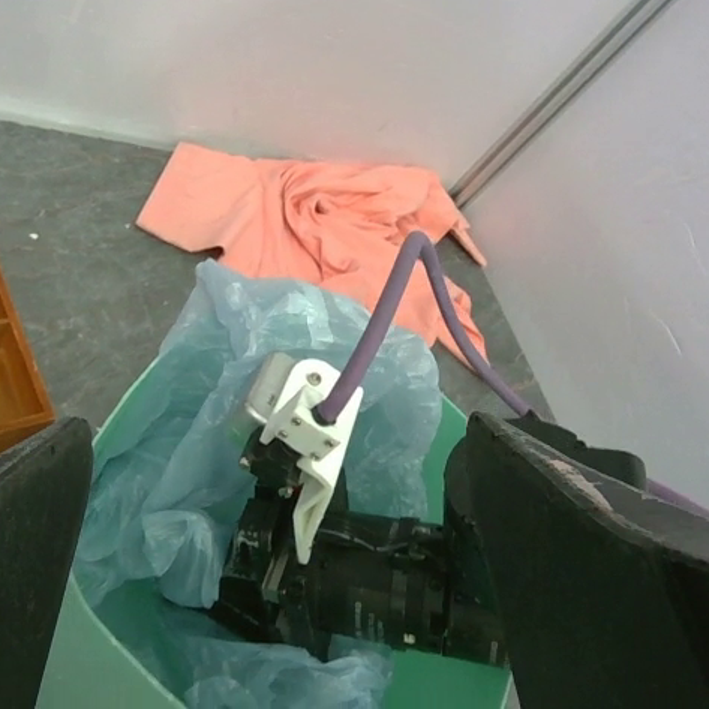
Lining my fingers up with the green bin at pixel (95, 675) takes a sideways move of seven centimetres to the left.
